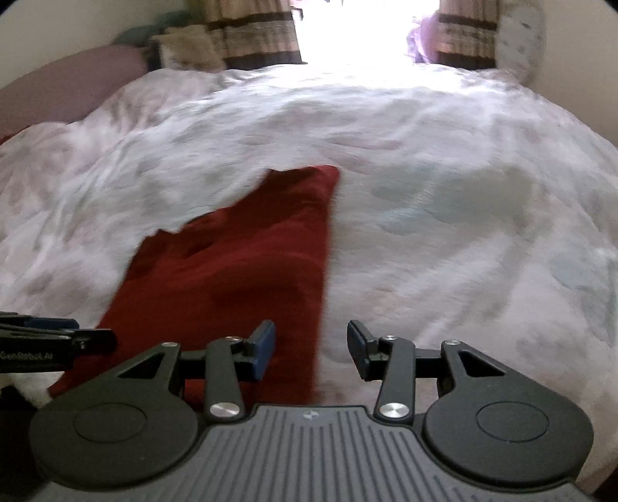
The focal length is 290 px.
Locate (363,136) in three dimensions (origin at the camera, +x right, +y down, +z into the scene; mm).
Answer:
(94, -226, 491)

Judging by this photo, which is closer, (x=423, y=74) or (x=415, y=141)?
(x=415, y=141)

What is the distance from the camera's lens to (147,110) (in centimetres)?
91.8

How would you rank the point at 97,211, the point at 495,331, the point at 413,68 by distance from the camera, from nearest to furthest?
the point at 495,331
the point at 97,211
the point at 413,68

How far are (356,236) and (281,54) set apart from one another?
1.93 m

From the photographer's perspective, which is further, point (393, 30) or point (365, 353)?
point (393, 30)

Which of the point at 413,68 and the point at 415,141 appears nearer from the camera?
the point at 415,141

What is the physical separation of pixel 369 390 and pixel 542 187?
15.73 inches

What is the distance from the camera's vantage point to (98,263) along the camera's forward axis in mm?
323

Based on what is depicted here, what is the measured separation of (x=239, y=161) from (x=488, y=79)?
4.520 ft

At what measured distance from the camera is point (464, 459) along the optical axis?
0.04 meters

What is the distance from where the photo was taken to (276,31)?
148.7 centimetres

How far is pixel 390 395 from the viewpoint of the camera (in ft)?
0.21

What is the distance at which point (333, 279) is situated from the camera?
0.26 metres

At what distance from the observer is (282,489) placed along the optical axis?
36 mm

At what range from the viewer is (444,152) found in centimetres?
41.4

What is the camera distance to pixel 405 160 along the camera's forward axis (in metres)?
0.41

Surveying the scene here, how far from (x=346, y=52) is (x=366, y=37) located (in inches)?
13.16

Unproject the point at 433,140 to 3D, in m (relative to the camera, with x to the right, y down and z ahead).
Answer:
(0.222, -0.219, 0.464)

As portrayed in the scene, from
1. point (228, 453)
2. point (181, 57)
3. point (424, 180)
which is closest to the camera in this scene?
point (228, 453)

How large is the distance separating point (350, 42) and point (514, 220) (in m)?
2.63

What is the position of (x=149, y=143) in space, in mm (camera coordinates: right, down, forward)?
(-462, -328, 672)

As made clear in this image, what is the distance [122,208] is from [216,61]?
1.66 meters
